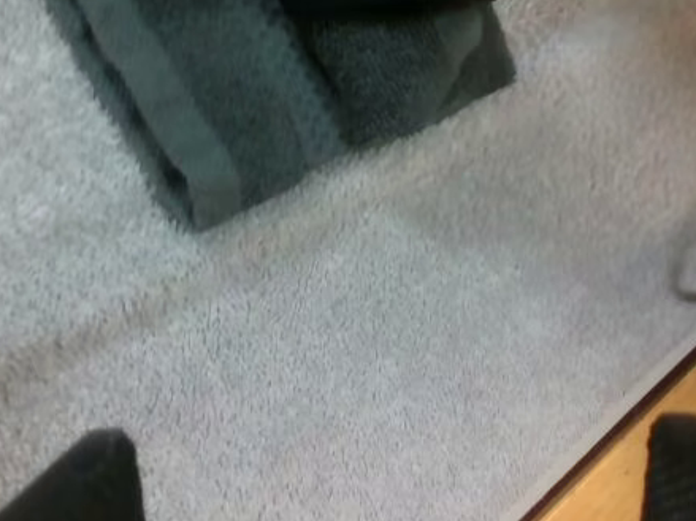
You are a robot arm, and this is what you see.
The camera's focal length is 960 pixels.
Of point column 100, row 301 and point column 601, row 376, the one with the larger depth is point column 601, row 376.
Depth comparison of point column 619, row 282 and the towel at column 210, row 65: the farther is point column 619, row 282.
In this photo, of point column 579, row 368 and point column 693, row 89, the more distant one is point column 693, row 89.
